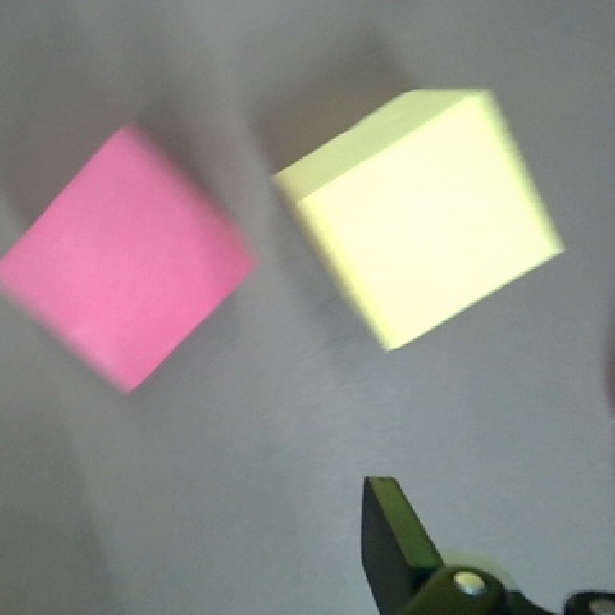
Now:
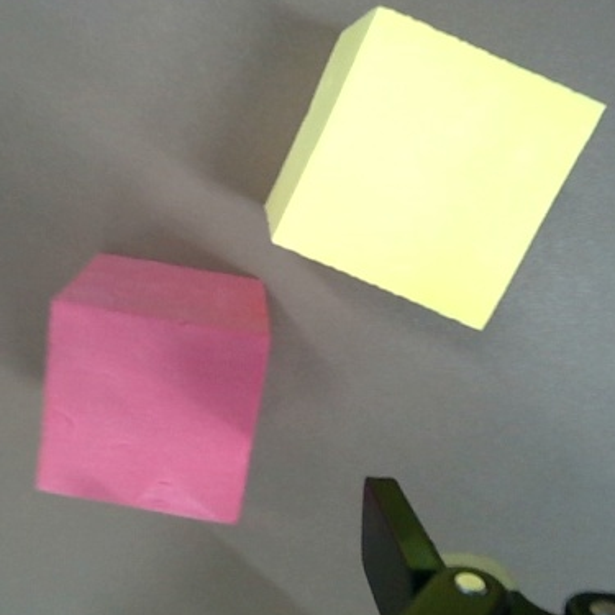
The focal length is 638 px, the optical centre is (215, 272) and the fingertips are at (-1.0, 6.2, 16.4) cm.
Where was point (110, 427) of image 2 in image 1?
[88, 257]
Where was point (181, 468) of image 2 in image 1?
[119, 324]
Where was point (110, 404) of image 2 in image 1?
[102, 240]
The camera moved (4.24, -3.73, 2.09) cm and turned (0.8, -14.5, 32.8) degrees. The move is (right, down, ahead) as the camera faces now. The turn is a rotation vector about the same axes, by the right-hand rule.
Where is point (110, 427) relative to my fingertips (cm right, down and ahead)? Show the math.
In image 1: (88, 257)
Lens distortion: small
Corrected for the turn = (88, 257) rotated by (-0.8, 14.5, -32.8) degrees = (257, 291)
Shift in x = 257 − 110 = 147 px
Pixels from centre = 257 − 215 = 42 px
Depth = (focal length × move right − pixels from centre × move ahead) / shift = (638 × 4.24 − 42 × 2.09) / 147 = (2705.12 − 87.78) / 147 = 2617.34 / 147 = 17.8 cm
Right of the camera = (x − centre x) × depth / focal length = (110 − 215) × 17.8 / 638 = -2.9 cm
Down from the camera = (y − centre y) × depth / focal length = (427 − 272) × 17.8 / 638 = 4.3 cm
From the fingertips = (right, down, depth) − fingertips = (-2.9, 4.3, 17.8) − (-1.0, 6.2, 16.4) = (-1.9, -1.9, 1.4) cm
If I closed now, would that point be between the fingertips? no
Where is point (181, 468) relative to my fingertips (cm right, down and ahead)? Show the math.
In image 1: (119, 324)
Lens distortion: small
Corrected for the turn = (119, 324) rotated by (-0.8, 14.5, -32.8) degrees = (319, 331)
Shift in x = 319 − 181 = 138 px
Pixels from centre = 319 − 215 = 104 px
Depth = (focal length × move right − pixels from centre × move ahead) / shift = (638 × 4.24 − 104 × 2.09) / 138 = (2705.12 − 217.36) / 138 = 2487.76 / 138 = 18.0 cm
Right of the camera = (x − centre x) × depth / focal length = (181 − 215) × 18.0 / 638 = -1.0 cm
Down from the camera = (y − centre y) × depth / focal length = (468 − 272) × 18.0 / 638 = 5.5 cm
From the fingertips = (right, down, depth) − fingertips = (-1.0, 5.5, 18.0) − (-1.0, 6.2, 16.4) = (0.0, -0.7, 1.6) cm
If I closed now, would that point be between the fingertips? no
